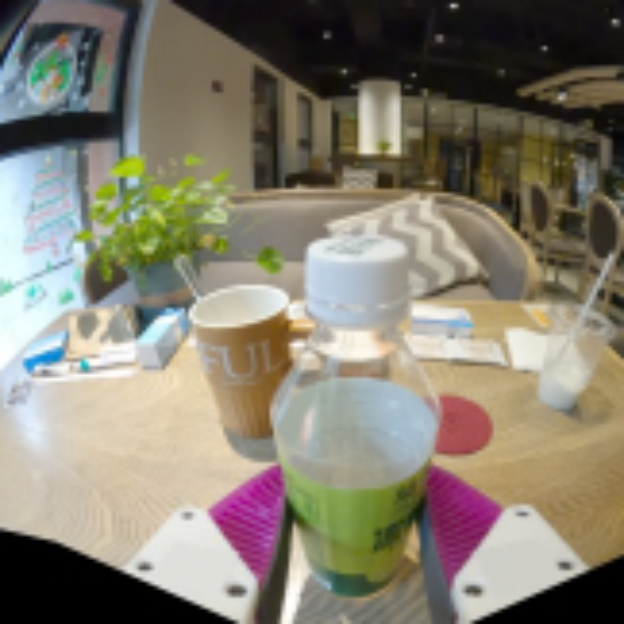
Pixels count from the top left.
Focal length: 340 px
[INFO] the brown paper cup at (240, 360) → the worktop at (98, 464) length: 20.5 centimeters
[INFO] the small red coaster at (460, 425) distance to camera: 30.2 centimeters
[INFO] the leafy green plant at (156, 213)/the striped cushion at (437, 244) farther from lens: the striped cushion
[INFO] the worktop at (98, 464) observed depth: 26.8 centimeters
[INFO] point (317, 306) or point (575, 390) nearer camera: point (317, 306)
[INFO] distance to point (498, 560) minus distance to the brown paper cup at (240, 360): -20.6 centimeters
